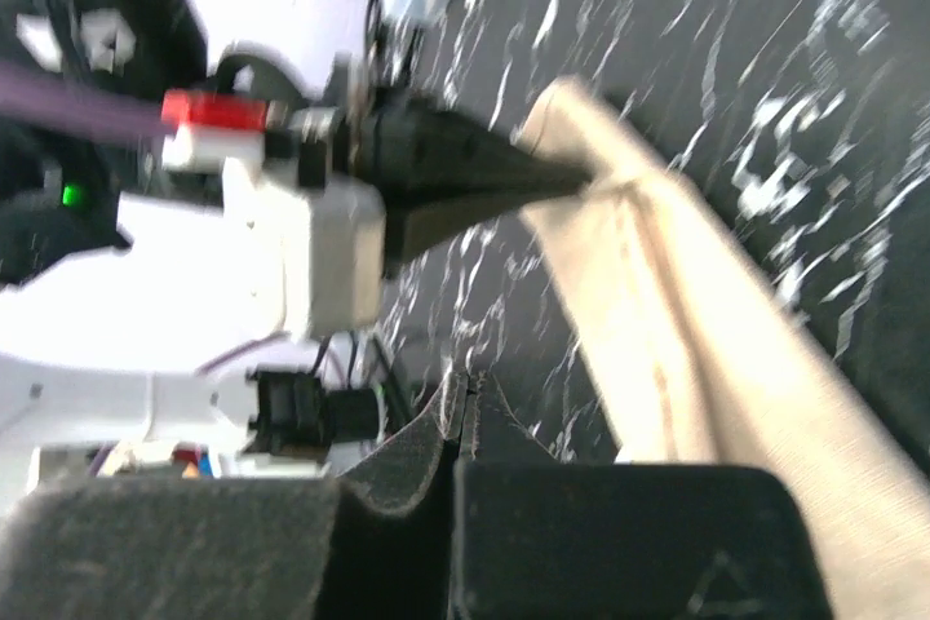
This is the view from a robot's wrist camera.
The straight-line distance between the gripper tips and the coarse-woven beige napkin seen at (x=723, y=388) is 10.1 centimeters.
